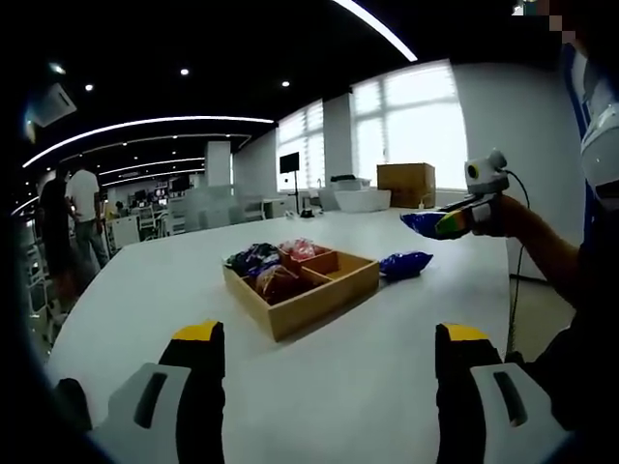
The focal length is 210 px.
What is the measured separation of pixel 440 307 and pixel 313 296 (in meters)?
0.188

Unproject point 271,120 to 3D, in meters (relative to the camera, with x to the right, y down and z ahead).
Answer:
(-1.276, -2.628, 4.133)

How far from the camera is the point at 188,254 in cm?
53.5

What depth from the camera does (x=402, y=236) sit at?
691mm

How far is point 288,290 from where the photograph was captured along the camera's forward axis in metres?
0.256

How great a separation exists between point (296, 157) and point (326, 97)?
1300 mm

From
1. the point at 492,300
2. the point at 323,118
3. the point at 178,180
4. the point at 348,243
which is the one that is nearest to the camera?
the point at 492,300

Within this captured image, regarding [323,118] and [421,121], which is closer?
[421,121]

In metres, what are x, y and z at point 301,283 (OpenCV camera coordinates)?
(-0.033, 0.069, 0.267)

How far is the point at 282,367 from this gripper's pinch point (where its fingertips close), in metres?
0.106

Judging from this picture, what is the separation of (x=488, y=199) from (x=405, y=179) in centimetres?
150.3

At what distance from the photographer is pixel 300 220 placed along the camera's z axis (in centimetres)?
111.1

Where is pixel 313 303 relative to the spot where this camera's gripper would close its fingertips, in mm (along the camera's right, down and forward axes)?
(-12, 38, 118)

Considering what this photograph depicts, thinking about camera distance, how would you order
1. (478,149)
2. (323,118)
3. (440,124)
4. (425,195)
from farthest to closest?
(323,118) > (440,124) > (478,149) > (425,195)

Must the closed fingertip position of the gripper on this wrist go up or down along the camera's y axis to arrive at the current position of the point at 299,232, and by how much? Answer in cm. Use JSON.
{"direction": "up", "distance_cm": 5.0}

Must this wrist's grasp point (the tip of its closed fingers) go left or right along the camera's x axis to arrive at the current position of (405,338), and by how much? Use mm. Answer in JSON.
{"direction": "right", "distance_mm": 97}

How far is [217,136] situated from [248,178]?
1706mm

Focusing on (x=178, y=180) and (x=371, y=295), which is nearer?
(x=371, y=295)

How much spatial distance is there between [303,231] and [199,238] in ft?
1.503

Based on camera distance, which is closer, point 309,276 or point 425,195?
point 309,276

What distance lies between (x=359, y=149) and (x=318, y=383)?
127.85 inches

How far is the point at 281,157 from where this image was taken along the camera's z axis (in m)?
3.902

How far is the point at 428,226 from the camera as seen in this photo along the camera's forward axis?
10.62 inches

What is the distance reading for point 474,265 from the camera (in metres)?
0.378

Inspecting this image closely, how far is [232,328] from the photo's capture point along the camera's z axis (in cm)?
22.7

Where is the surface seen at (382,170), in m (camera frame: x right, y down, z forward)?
(0.531, -0.576, 1.789)

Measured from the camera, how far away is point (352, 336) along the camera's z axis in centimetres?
21.7
